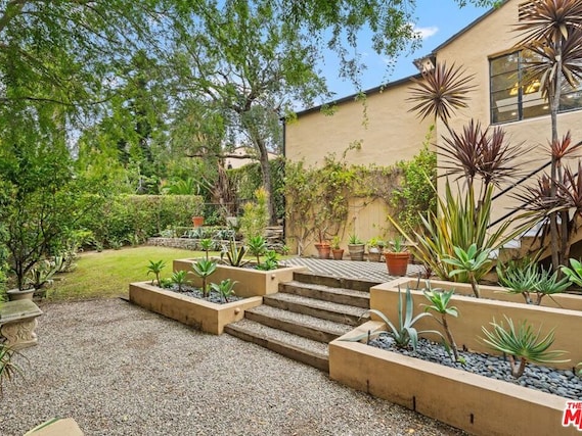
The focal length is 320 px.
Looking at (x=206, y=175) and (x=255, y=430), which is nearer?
(x=255, y=430)

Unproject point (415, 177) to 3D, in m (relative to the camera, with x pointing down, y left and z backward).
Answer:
(-1.01, -3.08, -7.97)

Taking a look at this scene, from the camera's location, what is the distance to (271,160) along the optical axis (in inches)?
511

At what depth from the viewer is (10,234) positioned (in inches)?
230

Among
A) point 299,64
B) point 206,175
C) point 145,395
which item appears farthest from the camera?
point 206,175

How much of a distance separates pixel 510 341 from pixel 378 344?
1193 mm

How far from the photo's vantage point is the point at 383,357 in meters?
3.00

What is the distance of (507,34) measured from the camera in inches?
254

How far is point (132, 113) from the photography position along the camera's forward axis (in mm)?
5326

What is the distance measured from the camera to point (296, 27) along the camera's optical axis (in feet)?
12.6

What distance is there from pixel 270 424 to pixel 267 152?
435 inches

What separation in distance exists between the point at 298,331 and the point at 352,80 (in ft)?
12.3

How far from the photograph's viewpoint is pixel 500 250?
4.92m

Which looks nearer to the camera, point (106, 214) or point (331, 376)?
point (331, 376)

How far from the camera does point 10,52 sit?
12.1 ft

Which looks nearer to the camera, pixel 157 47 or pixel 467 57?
pixel 157 47

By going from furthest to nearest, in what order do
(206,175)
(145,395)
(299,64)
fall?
(206,175) → (299,64) → (145,395)

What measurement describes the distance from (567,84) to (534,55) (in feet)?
2.58

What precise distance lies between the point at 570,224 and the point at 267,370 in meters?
4.43

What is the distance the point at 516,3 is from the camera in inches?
249

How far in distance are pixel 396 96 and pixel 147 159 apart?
18.5 m

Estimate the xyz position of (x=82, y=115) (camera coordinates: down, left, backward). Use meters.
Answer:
(-1.61, 3.28, -4.96)

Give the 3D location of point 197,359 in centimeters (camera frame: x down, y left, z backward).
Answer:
(169, 111, -379)
